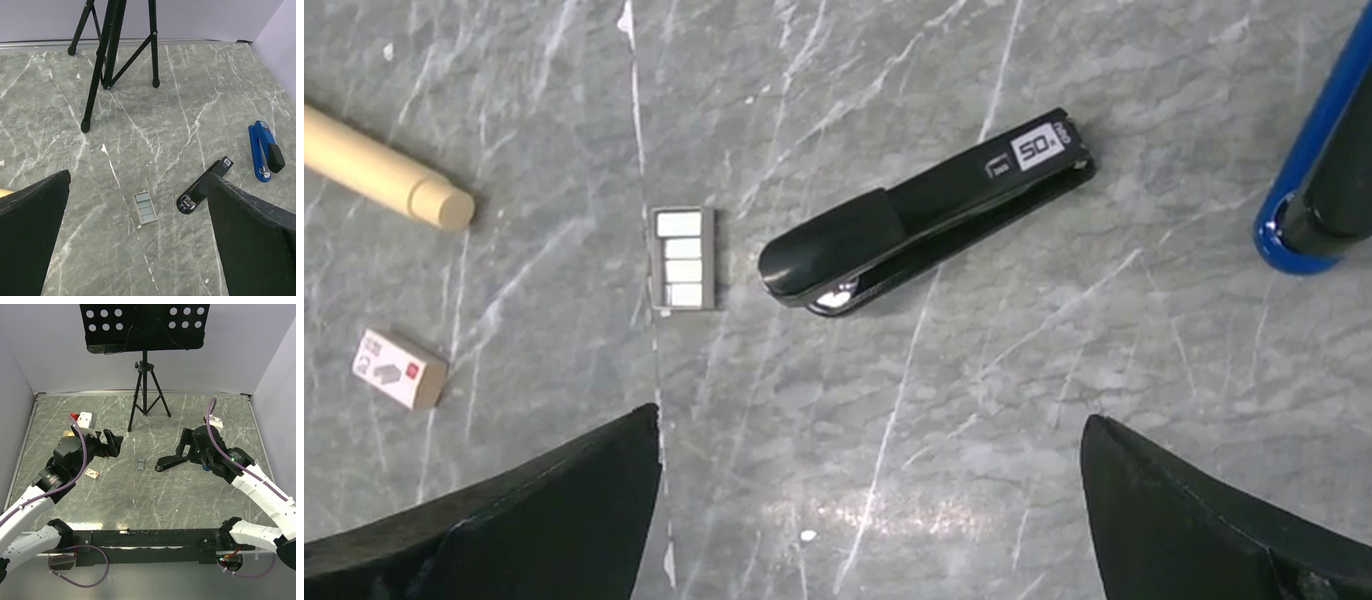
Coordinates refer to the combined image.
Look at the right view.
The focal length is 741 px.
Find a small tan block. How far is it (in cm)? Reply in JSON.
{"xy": [397, 369], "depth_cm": 44.2}
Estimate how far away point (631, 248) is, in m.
0.408
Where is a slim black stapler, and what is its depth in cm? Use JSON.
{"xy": [927, 221], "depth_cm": 30.4}
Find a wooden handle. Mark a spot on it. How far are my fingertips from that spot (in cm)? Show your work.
Where the fingertips would meet: pixel (867, 431), depth ≈ 14.9 cm
Wooden handle: pixel (373, 162), depth ≈ 42.4 cm
Ahead = object depth - fingertip depth = 42.4 - 14.9 = 27.5 cm
Right of the fingertips ≈ -29.7 cm
Down from the fingertips ≈ -12.1 cm
Distance = √(ahead² + right² + down²) = √(27.5² + (-29.7)² + (-12.1)²) = 42.2 cm
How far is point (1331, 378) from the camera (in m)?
0.306
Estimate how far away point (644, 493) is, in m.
0.141
